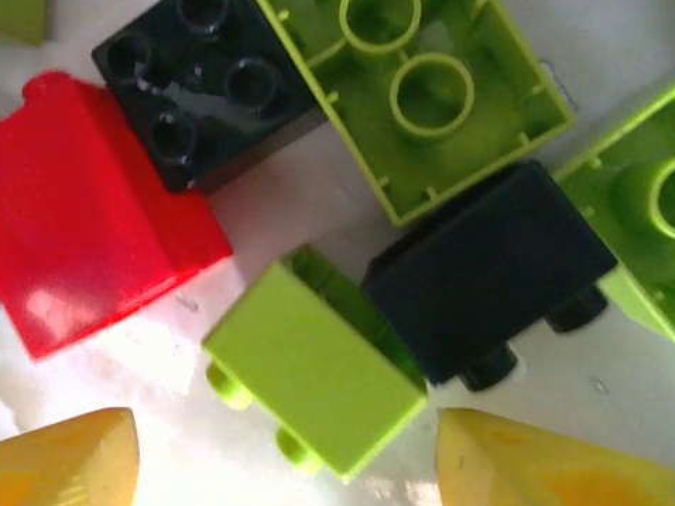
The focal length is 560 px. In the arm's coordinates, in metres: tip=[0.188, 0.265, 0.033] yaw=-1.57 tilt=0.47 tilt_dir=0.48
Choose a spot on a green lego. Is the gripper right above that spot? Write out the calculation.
Green lego: pixel (304, 346)
Going straight down, the gripper lands at: (287, 436)
Error right in the image ≈ 0.004 m
Error up in the image ≈ 0.018 m
Image right, in the arm's axes = (cos(yaw), sin(yaw)) = (cos(-1.57), sin(-1.57)) = (0.001, -1.000)
Image up, in the arm's axes = (-sin(yaw), cos(yaw)) = (1.000, 0.001)
Move = error right × image right + error up × image up = 0.004 × (0.001, -1.000) + 0.018 × (1.000, 0.001) = (0.018, -0.004) m
Target = tip + move = (0.188, 0.265) + (0.018, -0.004) = (0.206, 0.261) m
Distance to move = √(0.018² + (-0.004)²) = 0.018 m
Lined up (within 0.02 m)? 0.018 < 0.02, so yes
